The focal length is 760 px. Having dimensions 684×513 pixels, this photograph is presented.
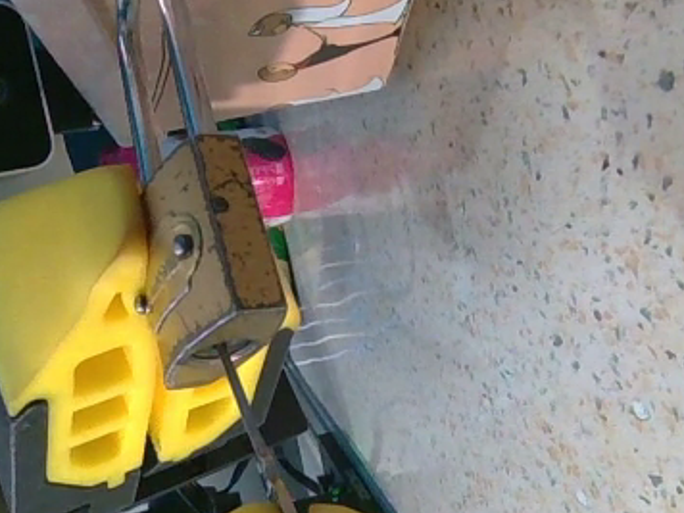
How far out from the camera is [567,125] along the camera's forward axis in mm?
150

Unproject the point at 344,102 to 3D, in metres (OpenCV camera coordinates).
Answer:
(0.001, -0.063, 0.311)

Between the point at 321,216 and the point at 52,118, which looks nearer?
the point at 52,118

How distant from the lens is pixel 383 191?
284mm

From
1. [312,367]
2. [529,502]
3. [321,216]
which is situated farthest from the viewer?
[312,367]

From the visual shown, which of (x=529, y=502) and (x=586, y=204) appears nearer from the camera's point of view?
(x=586, y=204)

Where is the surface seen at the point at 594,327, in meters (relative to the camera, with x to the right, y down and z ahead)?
(0.051, 0.015, 0.156)

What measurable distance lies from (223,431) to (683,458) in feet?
0.280

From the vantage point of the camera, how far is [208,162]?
10.0 centimetres

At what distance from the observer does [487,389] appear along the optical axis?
22.3cm

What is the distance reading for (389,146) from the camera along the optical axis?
0.267 metres

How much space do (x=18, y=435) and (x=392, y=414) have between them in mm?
249

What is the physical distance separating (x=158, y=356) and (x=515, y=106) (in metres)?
0.097

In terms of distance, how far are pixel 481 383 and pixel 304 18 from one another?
0.118 m

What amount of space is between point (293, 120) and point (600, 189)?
12.27 inches

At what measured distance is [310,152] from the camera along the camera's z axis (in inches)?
15.97

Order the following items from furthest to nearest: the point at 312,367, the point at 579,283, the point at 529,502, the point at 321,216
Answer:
the point at 312,367 → the point at 321,216 → the point at 529,502 → the point at 579,283

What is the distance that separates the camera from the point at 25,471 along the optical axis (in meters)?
0.121

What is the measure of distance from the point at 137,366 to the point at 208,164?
3.9cm

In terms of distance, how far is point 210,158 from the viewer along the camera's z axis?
0.100 meters

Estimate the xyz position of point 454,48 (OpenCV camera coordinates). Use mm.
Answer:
(28, -53, 195)

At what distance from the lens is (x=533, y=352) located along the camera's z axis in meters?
0.187
